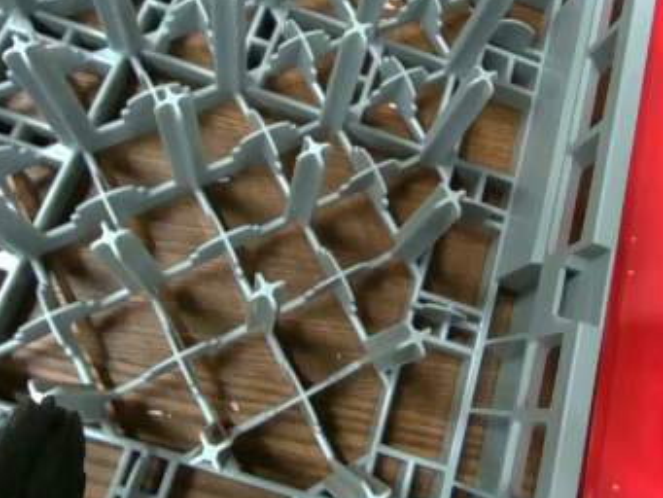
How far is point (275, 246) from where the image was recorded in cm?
30.5

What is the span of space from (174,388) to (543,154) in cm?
19.8

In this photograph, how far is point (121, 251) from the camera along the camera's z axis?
0.220 meters

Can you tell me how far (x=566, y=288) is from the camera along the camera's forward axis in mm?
239

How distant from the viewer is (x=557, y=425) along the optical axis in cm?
20.2

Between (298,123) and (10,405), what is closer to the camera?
(10,405)

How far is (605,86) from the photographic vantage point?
11.14 inches

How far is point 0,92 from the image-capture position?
29.0cm

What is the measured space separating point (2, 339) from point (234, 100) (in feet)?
0.479

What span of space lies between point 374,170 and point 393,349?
81mm

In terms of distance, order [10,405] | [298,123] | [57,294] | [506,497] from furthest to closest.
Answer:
[298,123] > [57,294] > [10,405] > [506,497]

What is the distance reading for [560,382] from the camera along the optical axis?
0.209 meters

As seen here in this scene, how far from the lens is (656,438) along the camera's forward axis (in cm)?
30.5

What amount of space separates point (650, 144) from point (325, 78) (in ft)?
0.623

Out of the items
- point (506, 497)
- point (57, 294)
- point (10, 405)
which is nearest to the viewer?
point (506, 497)

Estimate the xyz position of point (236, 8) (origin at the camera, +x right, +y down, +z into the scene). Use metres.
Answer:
(-0.036, -0.092, 0.242)

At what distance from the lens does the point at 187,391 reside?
28.6 cm

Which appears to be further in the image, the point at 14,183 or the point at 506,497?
the point at 14,183

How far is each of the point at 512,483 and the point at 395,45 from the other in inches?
8.33

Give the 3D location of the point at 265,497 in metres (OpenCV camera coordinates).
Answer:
(-0.028, 0.106, 0.279)

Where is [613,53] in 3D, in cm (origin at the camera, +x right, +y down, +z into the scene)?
(12.4, -8.6, 26.2)

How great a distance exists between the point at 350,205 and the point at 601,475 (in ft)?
0.588
